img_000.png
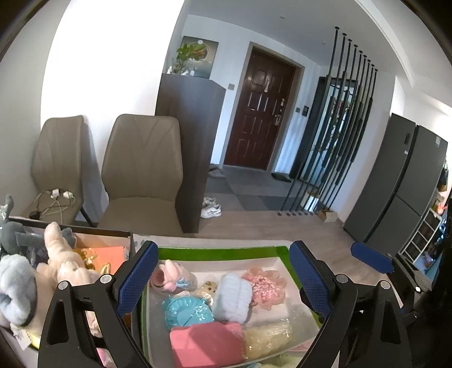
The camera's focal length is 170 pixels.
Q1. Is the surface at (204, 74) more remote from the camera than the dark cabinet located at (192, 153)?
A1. Yes.

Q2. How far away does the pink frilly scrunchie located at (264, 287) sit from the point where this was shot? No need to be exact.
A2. Looks like 28 cm.

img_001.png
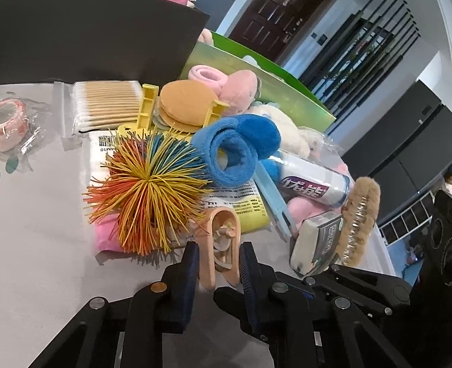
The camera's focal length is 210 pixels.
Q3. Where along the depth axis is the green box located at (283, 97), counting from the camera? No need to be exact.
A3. Its depth is about 26 cm.

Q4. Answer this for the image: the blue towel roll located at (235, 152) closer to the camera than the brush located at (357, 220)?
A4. Yes.

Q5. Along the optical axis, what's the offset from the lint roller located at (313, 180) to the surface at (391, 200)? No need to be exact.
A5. Looks like 145 cm.

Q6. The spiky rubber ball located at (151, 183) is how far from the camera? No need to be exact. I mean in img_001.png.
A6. About 10 cm from the camera.

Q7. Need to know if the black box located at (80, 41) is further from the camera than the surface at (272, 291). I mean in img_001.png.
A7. Yes.

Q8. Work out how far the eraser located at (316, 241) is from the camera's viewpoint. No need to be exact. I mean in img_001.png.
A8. It's 15 cm away.

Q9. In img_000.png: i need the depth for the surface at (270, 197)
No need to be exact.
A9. Roughly 226 cm.

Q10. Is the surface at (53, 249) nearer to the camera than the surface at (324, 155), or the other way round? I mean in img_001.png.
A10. The surface at (53, 249) is closer to the camera.

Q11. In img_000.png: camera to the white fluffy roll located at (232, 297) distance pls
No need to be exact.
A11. About 23 cm.

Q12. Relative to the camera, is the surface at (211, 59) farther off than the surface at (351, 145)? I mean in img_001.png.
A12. No.

